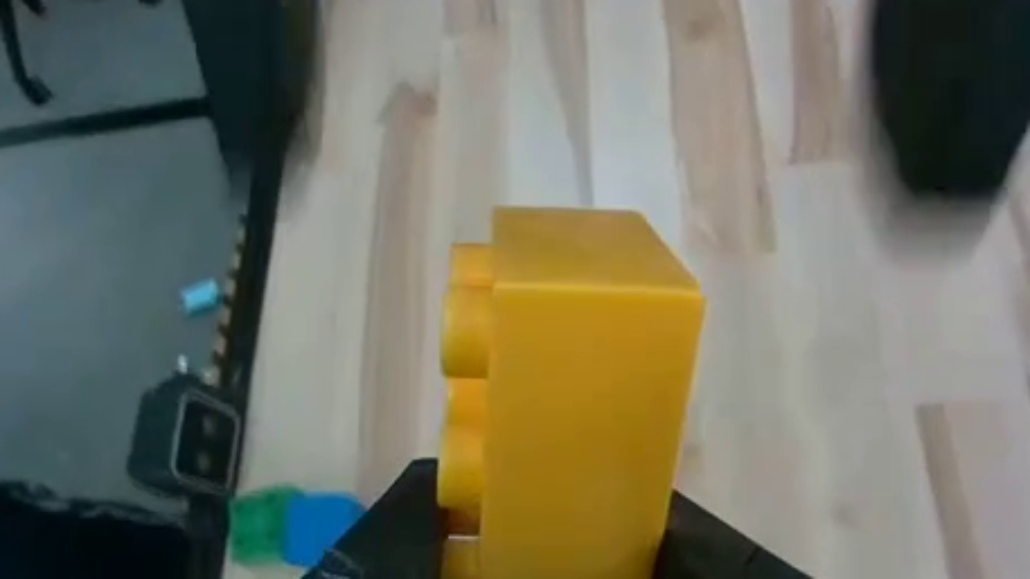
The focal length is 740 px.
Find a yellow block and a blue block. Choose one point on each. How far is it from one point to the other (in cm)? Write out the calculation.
Yellow block: at (580, 339), depth ≈ 6.5 cm
Blue block: at (323, 512), depth ≈ 32.7 cm
Offset across the image ≈ 9.8 cm
Depth offset = 32.7 - 6.5 = 26.2 cm
Total distance = √(offset across the image² + depth offset²) = √(9.8² + 26.2²) = 28.0 cm
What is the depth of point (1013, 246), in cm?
32.1
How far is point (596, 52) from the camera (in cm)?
42.3
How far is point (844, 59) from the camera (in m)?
0.378
